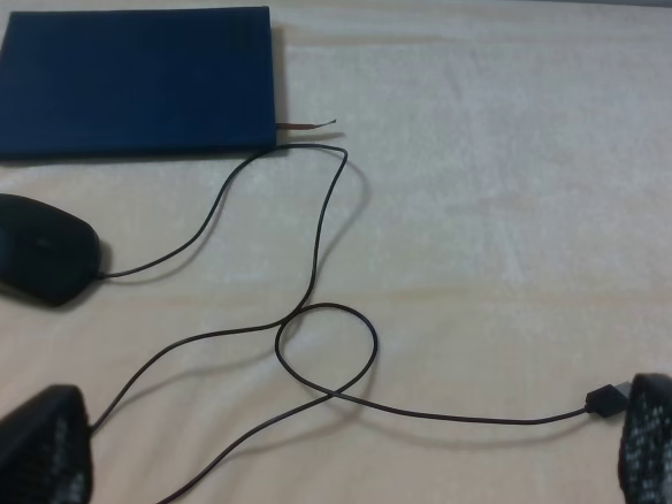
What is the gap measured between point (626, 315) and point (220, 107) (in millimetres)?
313

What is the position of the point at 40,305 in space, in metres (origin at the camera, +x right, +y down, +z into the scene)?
(-0.176, 0.032, 0.422)

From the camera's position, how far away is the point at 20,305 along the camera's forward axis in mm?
422

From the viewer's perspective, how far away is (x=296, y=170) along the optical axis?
50.1cm

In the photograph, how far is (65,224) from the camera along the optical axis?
0.434 metres

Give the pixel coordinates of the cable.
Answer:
[319,234]

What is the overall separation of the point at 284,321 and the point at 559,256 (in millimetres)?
185

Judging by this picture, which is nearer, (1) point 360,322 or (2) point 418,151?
(1) point 360,322

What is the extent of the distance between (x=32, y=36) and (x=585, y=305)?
46.2 cm

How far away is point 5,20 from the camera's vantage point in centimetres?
59.7

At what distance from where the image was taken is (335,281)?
44.1cm

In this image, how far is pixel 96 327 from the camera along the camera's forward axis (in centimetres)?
41.5

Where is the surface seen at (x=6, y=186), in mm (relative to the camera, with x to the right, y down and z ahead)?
(-225, -44, 482)

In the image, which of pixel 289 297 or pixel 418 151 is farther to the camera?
pixel 418 151

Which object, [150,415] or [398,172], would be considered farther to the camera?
[398,172]

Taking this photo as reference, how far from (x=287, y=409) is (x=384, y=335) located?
0.074 meters

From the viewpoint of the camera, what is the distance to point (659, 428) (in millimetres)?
102

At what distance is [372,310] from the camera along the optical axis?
0.428m
